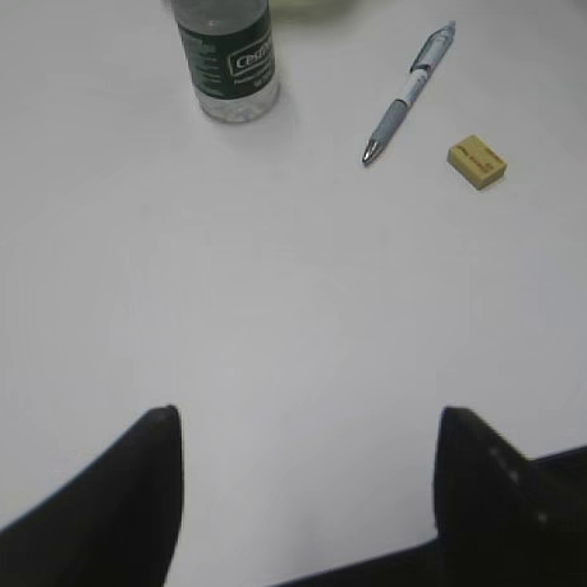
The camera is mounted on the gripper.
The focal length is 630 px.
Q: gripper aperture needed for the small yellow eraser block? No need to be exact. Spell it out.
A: thirty-three millimetres
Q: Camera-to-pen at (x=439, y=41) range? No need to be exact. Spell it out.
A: four hundred fifty-six millimetres
